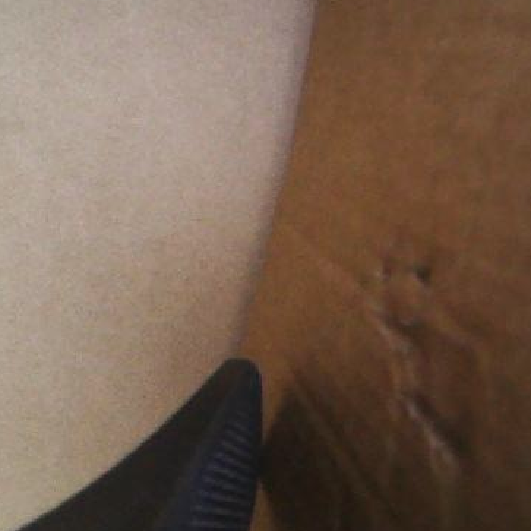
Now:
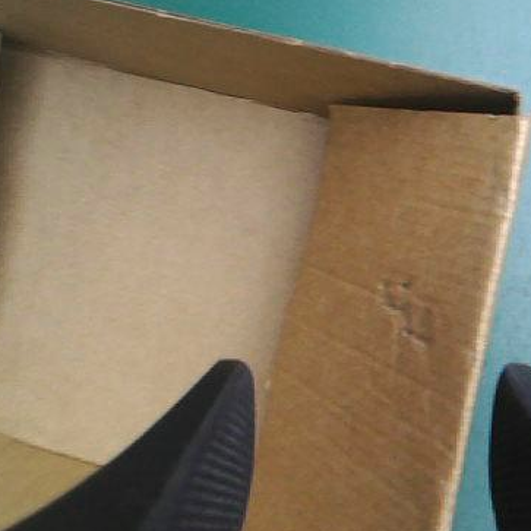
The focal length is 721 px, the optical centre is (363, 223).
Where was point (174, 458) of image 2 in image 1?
on the gripper
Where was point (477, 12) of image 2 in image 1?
out of view
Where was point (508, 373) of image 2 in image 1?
on the gripper
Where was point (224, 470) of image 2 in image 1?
on the gripper
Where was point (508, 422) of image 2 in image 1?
on the gripper
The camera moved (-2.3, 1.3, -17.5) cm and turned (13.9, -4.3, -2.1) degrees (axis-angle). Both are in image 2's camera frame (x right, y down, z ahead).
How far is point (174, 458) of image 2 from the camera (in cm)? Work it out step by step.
Match in image 1: it moves with the camera, so can't triangulate
Depth by eye ~ 8.6 cm
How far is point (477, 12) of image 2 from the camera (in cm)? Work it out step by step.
Match in image 1: out of view, so can't triangulate
Depth by eye ~ 34.9 cm
